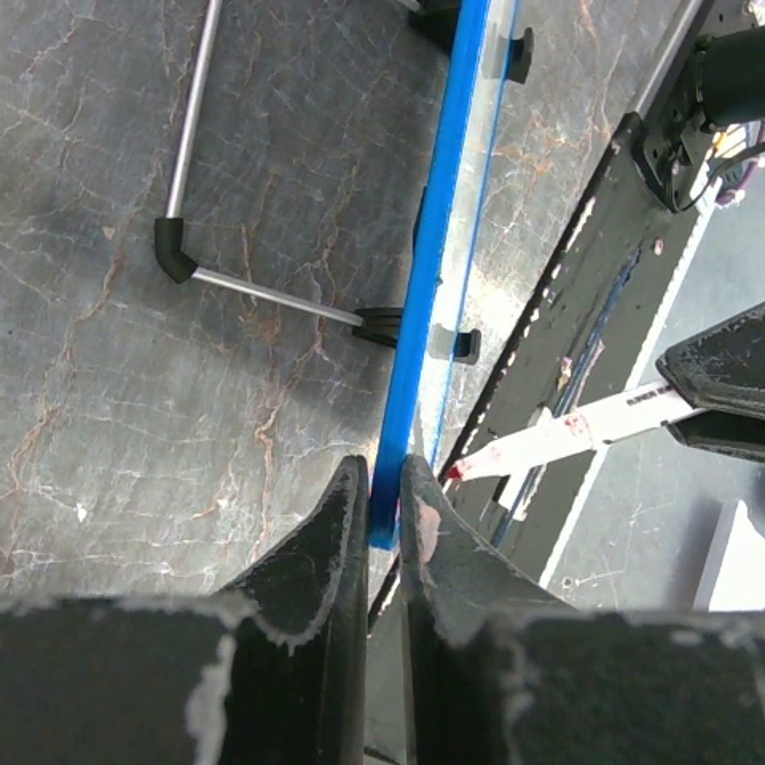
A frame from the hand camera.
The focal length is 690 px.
Prompt: Tell me the along-axis distance from the gripper's tips to the marker at (647, 407). No need to be exact. Tell me briefly.
Response: The marker at (647, 407): 8 mm.

Prompt: For alignment with the marker at (647, 407), would you move the gripper left or right? Tell me briefly.
Response: Should be right.

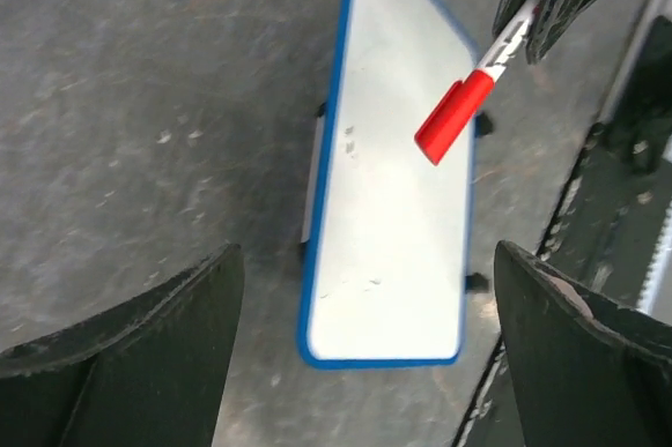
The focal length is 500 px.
Prompt: Tell me the along-axis distance from the gripper's tips to the marker at (462, 101). No need to be exact. Tell me briefly.
Response: The marker at (462, 101): 70 mm.

Prompt: For alignment with the marker at (462, 101), would you move the gripper left or right? Tell me briefly.
Response: Should be right.

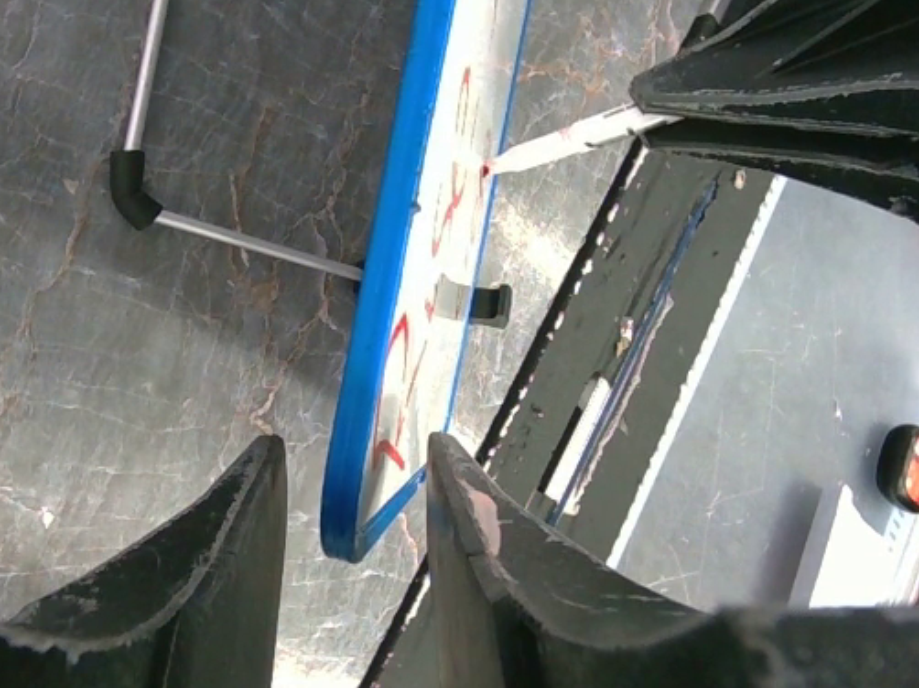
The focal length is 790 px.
Prompt: Tell me the along-axis distance from the gripper's tips to the metal prop leg at (143, 213). No need to be exact. Tell me briefly.
Response: The metal prop leg at (143, 213): 121 mm.

Prompt: For alignment with the metal prop leg at (143, 213), would you move the gripper left or right? Tell me briefly.
Response: Should be left.

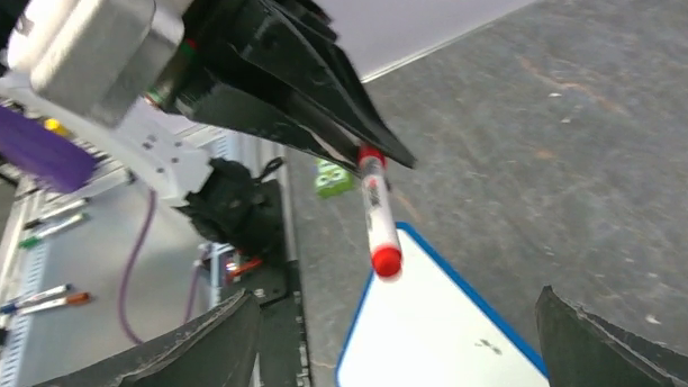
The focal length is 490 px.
Prompt: Tell me the along-axis distance from the gripper's tips to the red marker cap at (387, 257). No need to be exact. Tell me briefly.
Response: The red marker cap at (387, 257): 19 mm.

